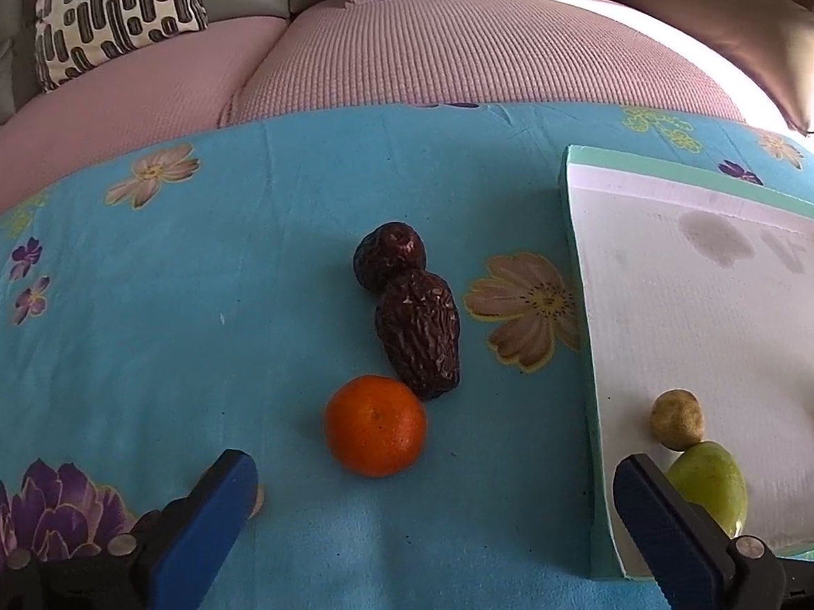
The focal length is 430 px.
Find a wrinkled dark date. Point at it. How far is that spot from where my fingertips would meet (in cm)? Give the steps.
Where the fingertips would meet: at (431, 439), depth ~ 13.1 cm
Wrinkled dark date: at (418, 316), depth ~ 17.7 cm
Forward = object depth - fingertip depth = 17.7 - 13.1 = 4.6 cm
Right of the fingertips ~ -0.5 cm
Down from the fingertips ~ -4.0 cm
Straight-line distance = sqrt(forward**2 + right**2 + down**2) = sqrt(4.6**2 + (-0.5)**2 + (-4.0)**2) = 6.1 cm
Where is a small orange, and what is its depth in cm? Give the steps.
Location: (375, 423)
Opposite edges: (324, 426), (426, 426)
Size in the image = 426 - 324 = 102 px
Actual size ~ 3.8 cm
Distance = focal length * actual size / size in the image = 430 * 3.8 / 102 = 16.0 cm
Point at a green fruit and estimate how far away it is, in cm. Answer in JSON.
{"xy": [706, 474], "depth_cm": 12.5}
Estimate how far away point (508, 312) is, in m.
0.210
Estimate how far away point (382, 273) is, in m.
0.192
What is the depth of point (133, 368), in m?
0.187
